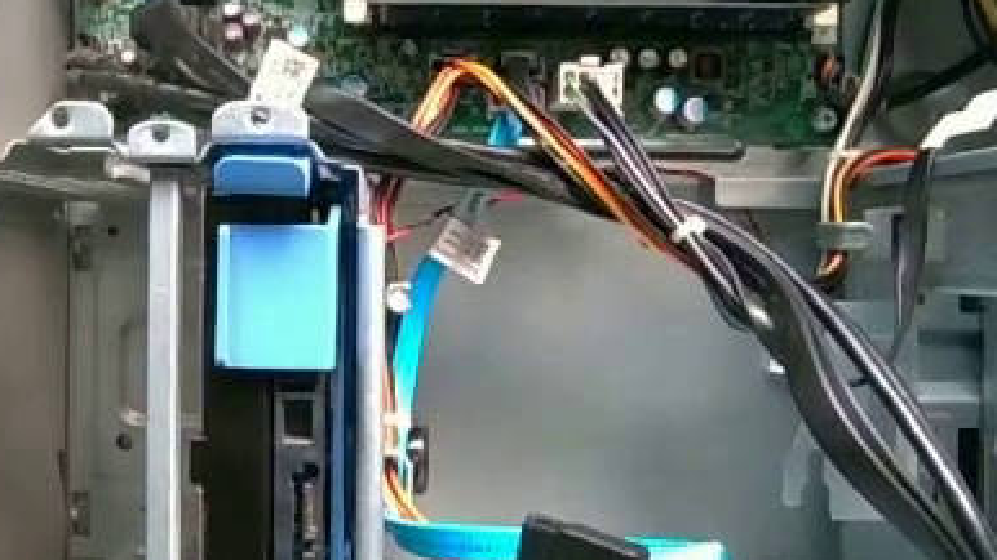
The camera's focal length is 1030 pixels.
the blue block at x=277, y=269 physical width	0.022 m
